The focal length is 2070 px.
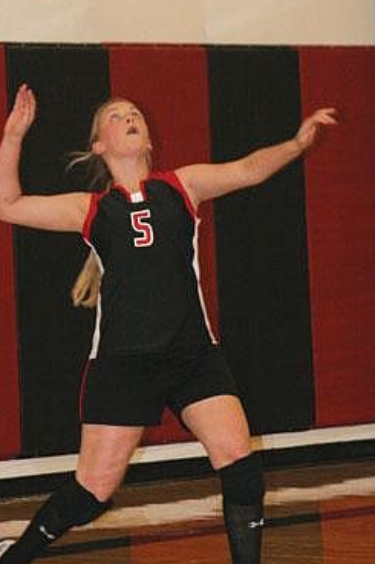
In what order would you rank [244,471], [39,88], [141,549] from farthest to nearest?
[39,88], [141,549], [244,471]

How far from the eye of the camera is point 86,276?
802 centimetres

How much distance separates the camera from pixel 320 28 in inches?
565

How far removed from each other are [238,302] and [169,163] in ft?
3.57

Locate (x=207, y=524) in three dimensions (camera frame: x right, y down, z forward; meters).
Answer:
(0.11, 1.28, 11.03)

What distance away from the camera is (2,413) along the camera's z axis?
12.8 meters

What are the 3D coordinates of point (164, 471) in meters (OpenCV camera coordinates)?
(-0.15, 1.23, 13.61)

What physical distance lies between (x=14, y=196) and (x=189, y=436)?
600cm

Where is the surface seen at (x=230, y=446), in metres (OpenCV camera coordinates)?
(0.16, 0.60, 7.60)

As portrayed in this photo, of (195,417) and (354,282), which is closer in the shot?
(195,417)

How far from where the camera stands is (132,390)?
764 cm

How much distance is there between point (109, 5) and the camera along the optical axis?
1340 centimetres

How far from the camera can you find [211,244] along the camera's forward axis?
44.9 ft

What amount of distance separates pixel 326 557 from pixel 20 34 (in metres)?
4.79

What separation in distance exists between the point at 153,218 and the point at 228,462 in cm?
95

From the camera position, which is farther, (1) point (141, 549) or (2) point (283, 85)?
(2) point (283, 85)

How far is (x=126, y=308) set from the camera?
25.2 feet

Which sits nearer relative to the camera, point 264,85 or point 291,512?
point 291,512

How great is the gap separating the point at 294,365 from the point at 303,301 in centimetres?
44

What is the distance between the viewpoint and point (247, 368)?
1385 cm

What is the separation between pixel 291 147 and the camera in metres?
7.68

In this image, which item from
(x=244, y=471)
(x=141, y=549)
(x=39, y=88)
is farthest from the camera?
(x=39, y=88)

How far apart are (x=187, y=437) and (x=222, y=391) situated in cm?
602
